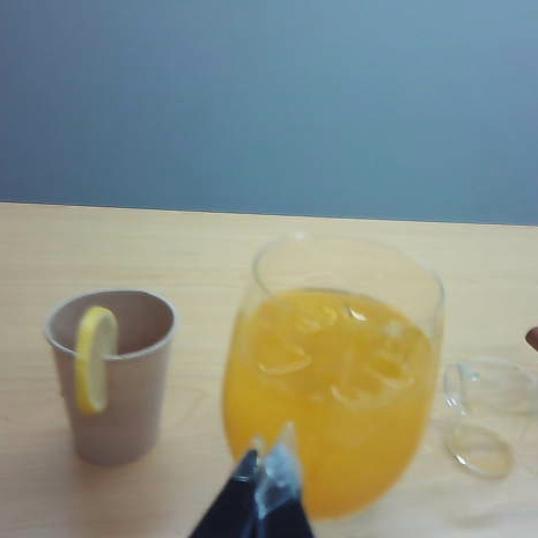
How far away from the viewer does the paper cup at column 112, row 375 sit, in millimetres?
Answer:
about 287 mm
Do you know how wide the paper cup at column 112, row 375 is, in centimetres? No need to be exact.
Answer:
about 6 cm
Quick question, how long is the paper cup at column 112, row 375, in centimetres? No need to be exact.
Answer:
about 11 cm
